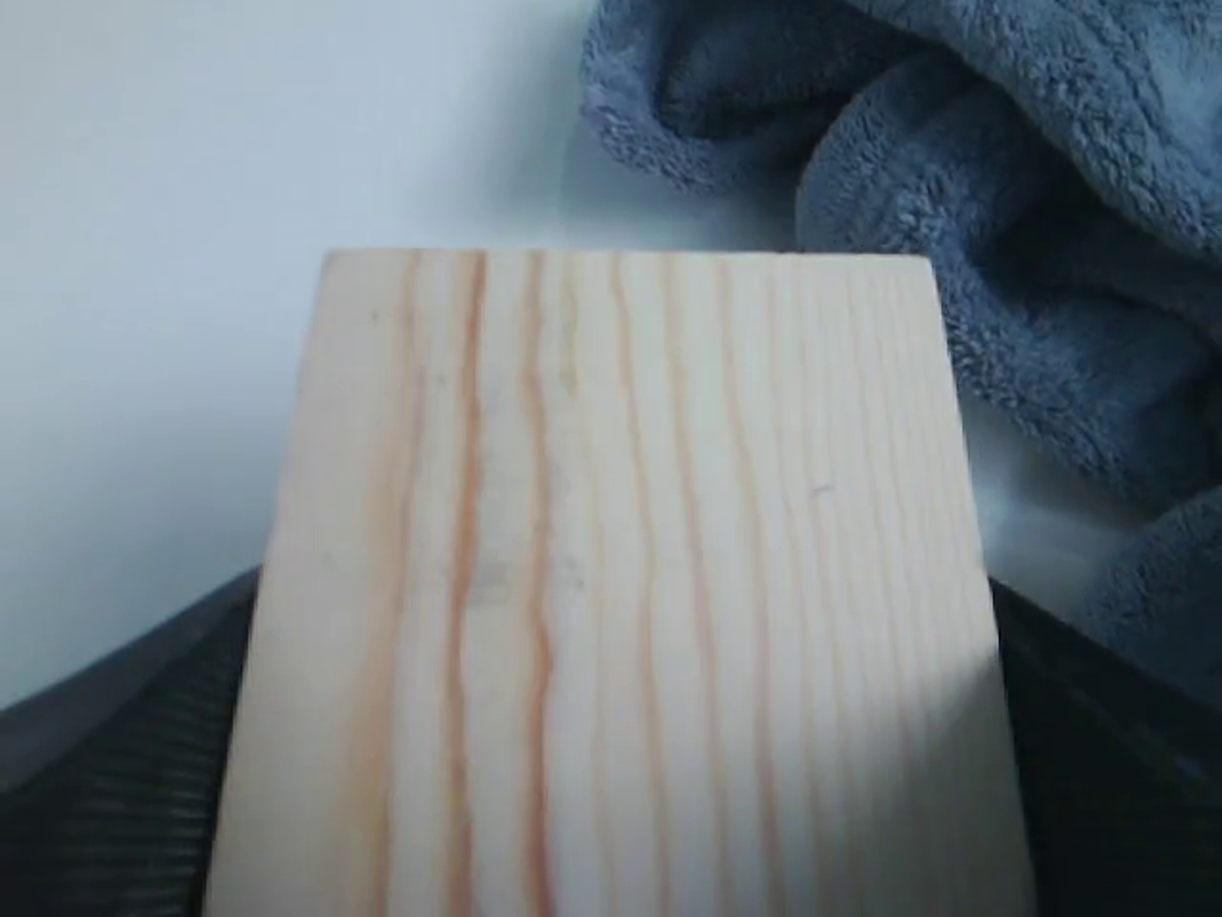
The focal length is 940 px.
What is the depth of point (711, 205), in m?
0.22
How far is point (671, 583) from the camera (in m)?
0.09
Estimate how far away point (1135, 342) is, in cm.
17.9
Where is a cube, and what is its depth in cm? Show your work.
Position in the image: (611, 574)
Opposite edges: (260, 583), (986, 583)
Size in pixels = 986 - 260 = 726 px
Physical size ≈ 7.0 cm
Depth = focal length × physical size / size in pixels = 940 × 7.0 / 726 = 9.1 cm
